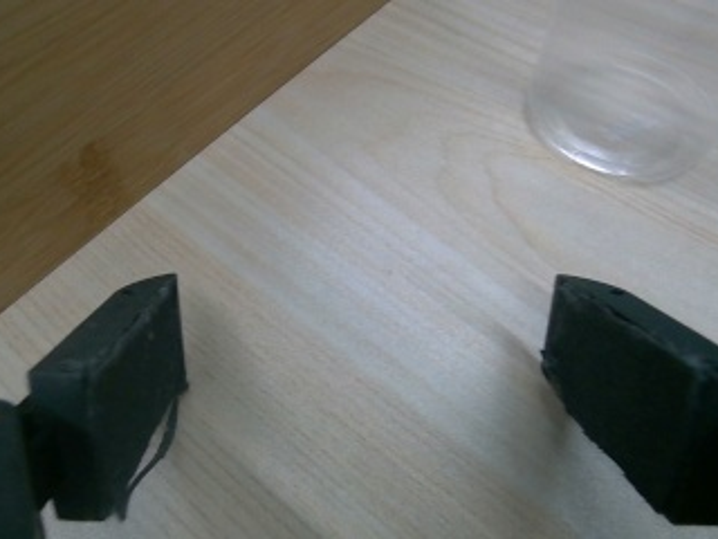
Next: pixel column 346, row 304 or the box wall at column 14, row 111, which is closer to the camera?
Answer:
The box wall at column 14, row 111 is nearer.
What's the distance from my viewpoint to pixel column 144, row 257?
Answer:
11.4 cm, roughly.
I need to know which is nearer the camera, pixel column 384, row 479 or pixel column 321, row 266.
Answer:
The nearer one is pixel column 384, row 479.
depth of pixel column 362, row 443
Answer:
About 9.6 cm from the camera.
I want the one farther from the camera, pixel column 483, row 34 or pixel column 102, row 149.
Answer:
Pixel column 483, row 34, by depth.
